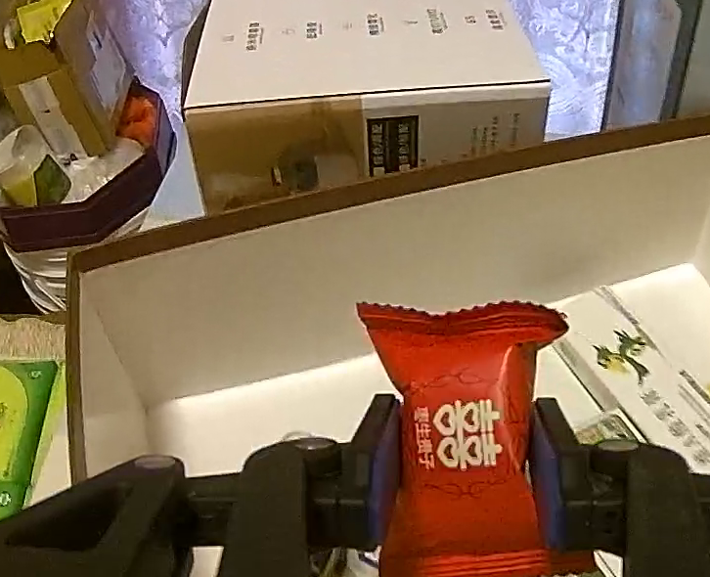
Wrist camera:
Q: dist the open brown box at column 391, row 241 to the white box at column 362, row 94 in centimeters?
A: 7.2 cm
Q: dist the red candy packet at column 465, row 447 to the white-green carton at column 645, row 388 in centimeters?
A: 22.2 cm
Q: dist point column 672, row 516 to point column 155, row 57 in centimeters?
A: 154.9 cm
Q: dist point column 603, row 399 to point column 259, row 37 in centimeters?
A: 26.4 cm
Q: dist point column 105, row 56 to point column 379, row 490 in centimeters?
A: 95.3 cm
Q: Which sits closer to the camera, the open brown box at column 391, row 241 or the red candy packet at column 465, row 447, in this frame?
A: the red candy packet
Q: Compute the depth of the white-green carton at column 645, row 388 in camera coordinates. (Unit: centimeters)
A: 32.9 cm
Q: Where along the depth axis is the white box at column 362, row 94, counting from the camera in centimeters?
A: 34.2 cm
